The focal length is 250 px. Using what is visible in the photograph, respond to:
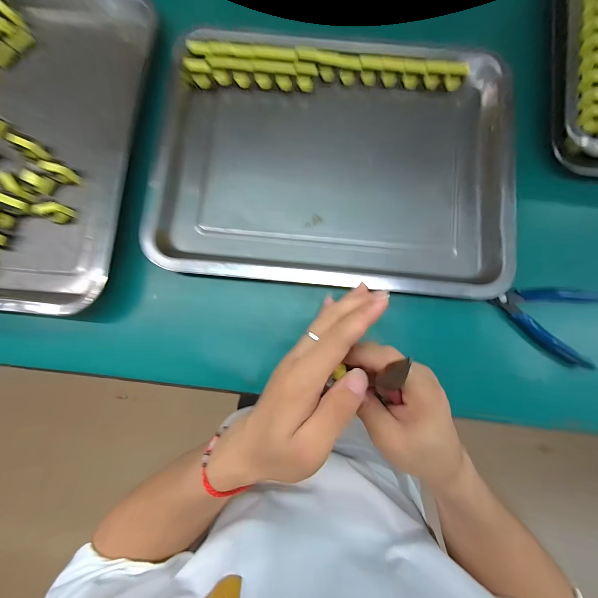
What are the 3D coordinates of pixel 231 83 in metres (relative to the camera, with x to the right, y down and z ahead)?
(-0.080, -0.254, 0.300)

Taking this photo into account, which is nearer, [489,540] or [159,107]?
[489,540]

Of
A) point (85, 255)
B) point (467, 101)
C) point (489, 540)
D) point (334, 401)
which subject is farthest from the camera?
point (467, 101)

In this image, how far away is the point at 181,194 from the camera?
283mm

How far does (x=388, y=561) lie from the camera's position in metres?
0.24

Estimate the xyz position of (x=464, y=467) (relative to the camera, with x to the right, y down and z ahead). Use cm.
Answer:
(13.0, 13.3, 20.0)

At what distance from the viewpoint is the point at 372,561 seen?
233mm

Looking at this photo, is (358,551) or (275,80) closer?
(358,551)

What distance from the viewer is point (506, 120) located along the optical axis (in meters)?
0.29

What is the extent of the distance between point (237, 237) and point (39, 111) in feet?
0.97

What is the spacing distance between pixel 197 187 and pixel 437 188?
0.28 meters

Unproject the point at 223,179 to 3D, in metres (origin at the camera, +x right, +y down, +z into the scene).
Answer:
(-0.089, -0.141, 0.301)

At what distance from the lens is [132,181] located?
266 millimetres

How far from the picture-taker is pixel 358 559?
231mm

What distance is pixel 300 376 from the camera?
0.17 metres

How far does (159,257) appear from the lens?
0.864ft

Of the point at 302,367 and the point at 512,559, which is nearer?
the point at 302,367

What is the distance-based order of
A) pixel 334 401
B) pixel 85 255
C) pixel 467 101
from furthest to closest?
1. pixel 467 101
2. pixel 85 255
3. pixel 334 401

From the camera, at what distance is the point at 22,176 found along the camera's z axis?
27.3cm

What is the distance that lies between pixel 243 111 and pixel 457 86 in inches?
10.03

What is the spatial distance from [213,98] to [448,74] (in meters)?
0.28

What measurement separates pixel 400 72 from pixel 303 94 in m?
0.11

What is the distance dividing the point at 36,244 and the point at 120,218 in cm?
11.4
